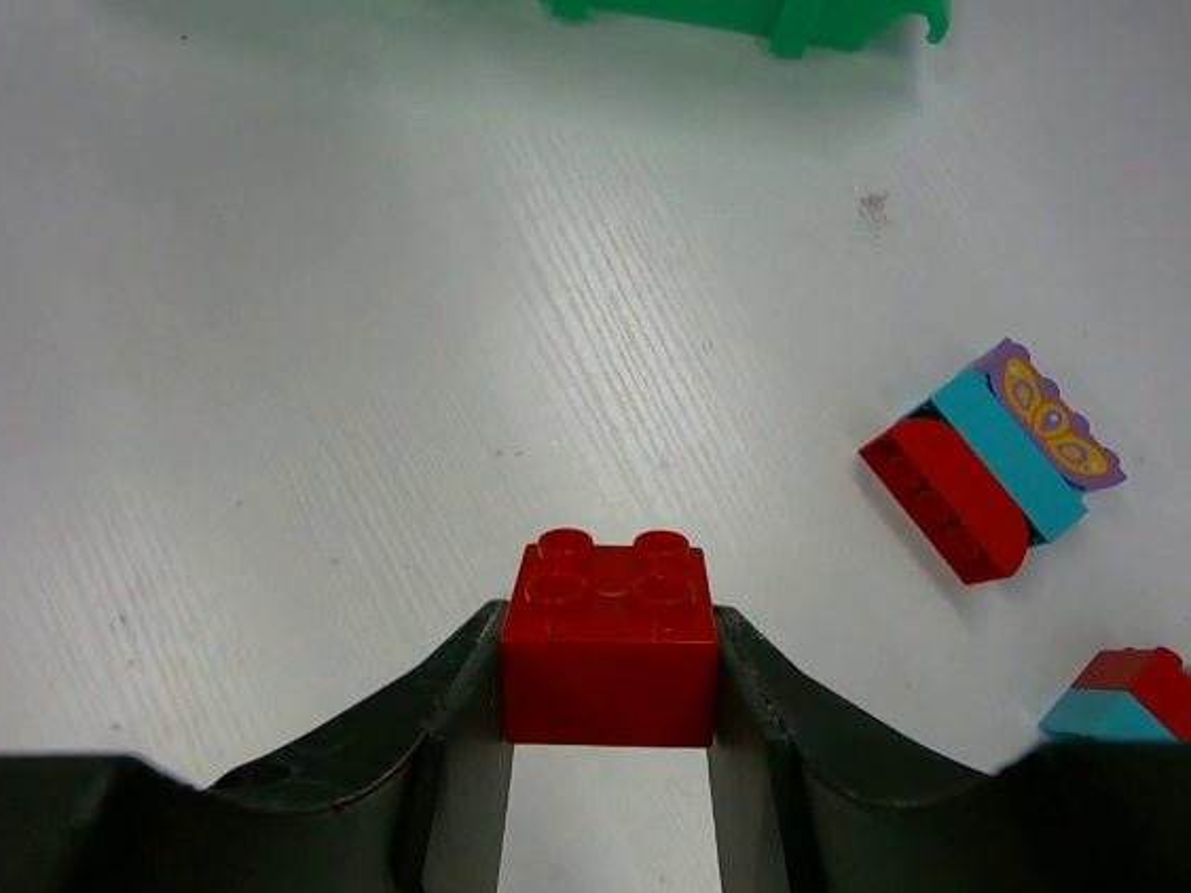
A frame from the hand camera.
**Question:** How broad is the red brick at pixel column 610, row 642?
**Answer:** 31 mm

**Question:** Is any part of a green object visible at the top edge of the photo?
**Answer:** Yes, it is partly visible.

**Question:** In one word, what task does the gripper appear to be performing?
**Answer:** Grasping

**Question:** camera to the red brick at pixel column 610, row 642 distance pls
**Answer:** 118 mm

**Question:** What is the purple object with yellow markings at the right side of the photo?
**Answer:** It is a toy block piece shaped and decorated like a butterfly.

